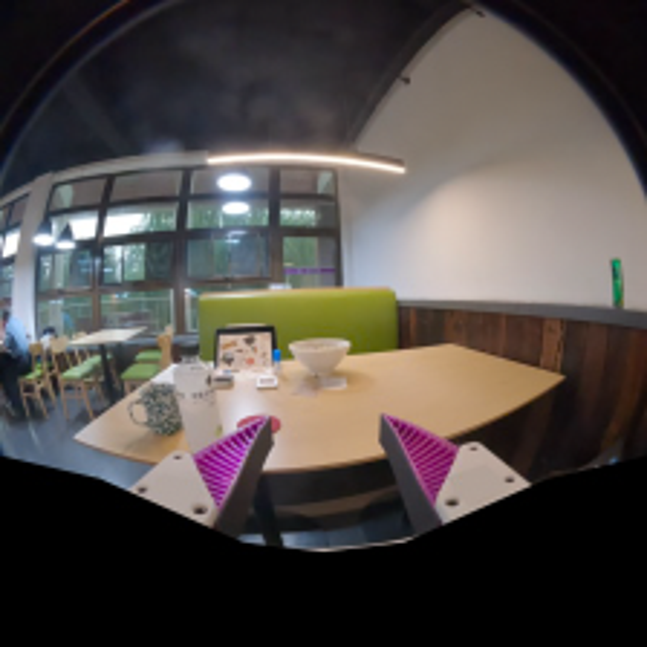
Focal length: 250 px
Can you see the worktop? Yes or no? yes
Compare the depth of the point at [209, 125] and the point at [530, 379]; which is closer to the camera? the point at [530, 379]
